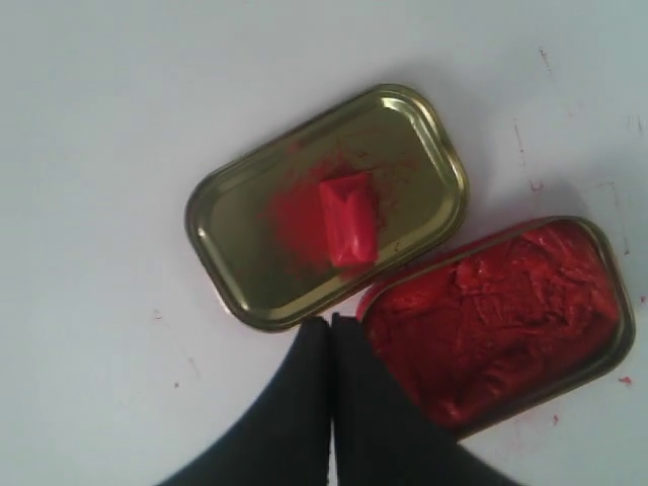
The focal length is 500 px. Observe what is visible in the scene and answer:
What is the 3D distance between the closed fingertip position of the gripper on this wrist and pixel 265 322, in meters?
0.137

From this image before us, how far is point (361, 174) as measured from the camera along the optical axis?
0.790ft

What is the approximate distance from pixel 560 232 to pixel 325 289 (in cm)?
12.3

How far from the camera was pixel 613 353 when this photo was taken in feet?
0.855

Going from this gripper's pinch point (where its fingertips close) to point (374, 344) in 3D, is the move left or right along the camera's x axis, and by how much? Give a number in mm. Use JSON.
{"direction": "right", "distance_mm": 24}

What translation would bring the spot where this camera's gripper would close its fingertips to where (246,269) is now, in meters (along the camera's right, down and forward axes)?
(-0.040, -0.007, 0.132)

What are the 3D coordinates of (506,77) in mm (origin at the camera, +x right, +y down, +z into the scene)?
(97, -75, 265)

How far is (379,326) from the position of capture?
24.5 cm

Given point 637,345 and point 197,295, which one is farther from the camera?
point 637,345

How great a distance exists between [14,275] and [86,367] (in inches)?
2.22

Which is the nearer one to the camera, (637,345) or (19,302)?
(19,302)

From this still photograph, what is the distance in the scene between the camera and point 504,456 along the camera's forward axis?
0.882 ft

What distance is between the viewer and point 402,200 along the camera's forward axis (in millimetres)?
259

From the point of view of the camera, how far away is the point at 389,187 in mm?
258

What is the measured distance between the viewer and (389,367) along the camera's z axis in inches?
9.71

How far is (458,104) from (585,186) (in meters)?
0.082

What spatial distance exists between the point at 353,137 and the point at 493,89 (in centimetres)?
7.9

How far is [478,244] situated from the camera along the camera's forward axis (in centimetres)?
24.9

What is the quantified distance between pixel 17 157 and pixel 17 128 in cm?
1.4

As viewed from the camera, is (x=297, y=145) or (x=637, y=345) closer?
(x=297, y=145)

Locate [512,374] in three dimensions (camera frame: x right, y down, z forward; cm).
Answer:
(9.8, 7.9, 25.9)

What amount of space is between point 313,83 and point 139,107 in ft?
0.287

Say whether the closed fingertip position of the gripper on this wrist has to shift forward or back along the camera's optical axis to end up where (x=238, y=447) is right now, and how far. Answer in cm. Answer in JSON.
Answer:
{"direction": "back", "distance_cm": 5.2}

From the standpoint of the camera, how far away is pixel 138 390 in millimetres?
251

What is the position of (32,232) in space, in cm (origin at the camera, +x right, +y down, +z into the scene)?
(-14.1, 0.6, 24.5)
